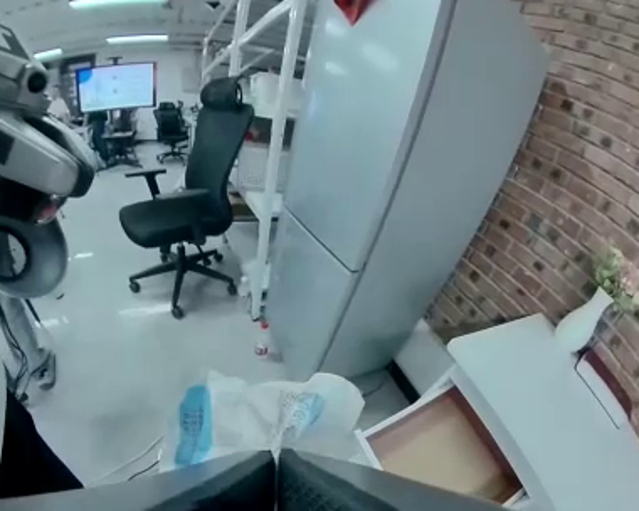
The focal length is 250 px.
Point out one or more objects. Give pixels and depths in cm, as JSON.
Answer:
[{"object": "wrapper", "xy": [236, 407], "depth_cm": 11.4}]

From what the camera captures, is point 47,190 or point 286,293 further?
point 286,293

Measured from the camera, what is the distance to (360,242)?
0.78m

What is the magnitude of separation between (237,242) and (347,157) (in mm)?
1399

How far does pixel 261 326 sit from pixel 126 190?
3.10m

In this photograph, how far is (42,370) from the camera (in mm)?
724

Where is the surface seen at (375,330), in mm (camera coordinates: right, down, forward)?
(261, 327, 1122)

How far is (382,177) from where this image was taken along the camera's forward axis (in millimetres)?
687

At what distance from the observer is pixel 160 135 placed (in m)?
4.93

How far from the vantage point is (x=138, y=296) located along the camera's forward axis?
56.55 inches

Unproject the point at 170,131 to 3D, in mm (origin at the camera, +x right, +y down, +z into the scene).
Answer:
(-3106, -2905, 5035)

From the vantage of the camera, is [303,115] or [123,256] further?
[123,256]

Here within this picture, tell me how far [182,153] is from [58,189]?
578.4 centimetres

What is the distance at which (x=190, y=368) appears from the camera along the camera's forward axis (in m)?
1.11

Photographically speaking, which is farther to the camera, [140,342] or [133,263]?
[133,263]

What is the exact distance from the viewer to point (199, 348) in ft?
4.04

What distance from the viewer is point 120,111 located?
422.9 cm

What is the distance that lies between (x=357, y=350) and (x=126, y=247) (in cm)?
207.1
